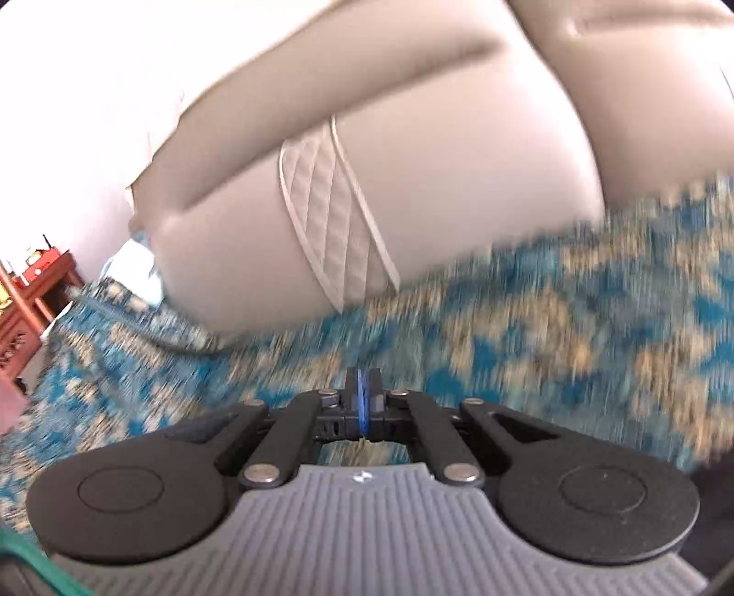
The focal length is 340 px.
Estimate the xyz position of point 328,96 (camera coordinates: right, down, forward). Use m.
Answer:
(-0.048, -0.251, 0.377)

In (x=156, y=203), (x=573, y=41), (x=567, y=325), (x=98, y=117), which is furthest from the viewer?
(x=98, y=117)

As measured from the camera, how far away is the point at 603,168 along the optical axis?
31.8cm

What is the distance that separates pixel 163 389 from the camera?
0.43 meters

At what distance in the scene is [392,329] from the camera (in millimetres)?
337

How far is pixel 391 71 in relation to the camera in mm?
352

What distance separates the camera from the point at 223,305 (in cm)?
47.7

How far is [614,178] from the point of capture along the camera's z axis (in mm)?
316

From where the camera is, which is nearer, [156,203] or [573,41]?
[573,41]

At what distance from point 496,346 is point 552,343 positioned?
4.5cm

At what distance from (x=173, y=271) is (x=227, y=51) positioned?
0.36 m

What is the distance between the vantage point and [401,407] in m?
0.10

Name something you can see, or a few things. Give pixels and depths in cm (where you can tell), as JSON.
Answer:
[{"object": "pants", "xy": [715, 476]}, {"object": "blurred throw", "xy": [528, 329], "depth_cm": 24.5}]

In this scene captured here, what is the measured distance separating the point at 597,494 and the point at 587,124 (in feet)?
1.38

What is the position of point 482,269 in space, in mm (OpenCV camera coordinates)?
(119, -27, 335)

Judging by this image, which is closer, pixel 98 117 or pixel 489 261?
pixel 489 261

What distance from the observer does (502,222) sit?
1.162 feet

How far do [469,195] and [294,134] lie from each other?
0.780 ft
